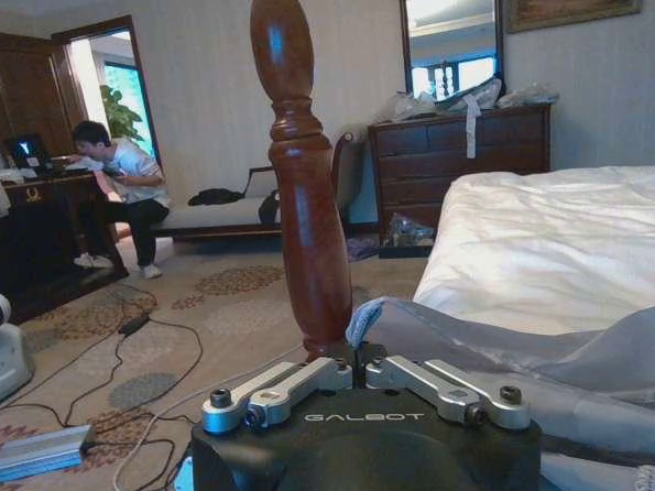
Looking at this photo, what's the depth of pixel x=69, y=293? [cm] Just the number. 284
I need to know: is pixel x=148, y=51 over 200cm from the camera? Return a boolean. True
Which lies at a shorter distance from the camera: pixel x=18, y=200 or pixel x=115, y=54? pixel x=18, y=200
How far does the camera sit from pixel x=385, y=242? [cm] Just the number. 301
